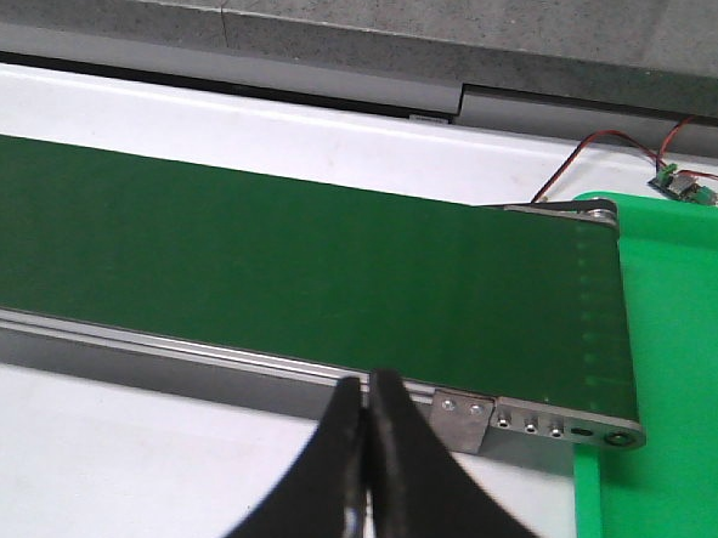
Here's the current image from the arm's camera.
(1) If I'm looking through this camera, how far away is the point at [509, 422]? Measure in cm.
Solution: Looks like 33.0 centimetres.
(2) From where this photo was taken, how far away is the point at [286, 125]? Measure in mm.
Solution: The point at [286, 125] sits about 583 millimetres away.
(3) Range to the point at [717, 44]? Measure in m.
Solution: Roughly 0.528 metres from the viewpoint.
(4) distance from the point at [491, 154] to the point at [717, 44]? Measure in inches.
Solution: Looks like 8.5 inches.
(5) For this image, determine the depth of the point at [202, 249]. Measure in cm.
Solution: 39.0 centimetres from the camera.
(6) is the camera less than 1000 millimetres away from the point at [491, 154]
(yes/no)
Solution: Yes
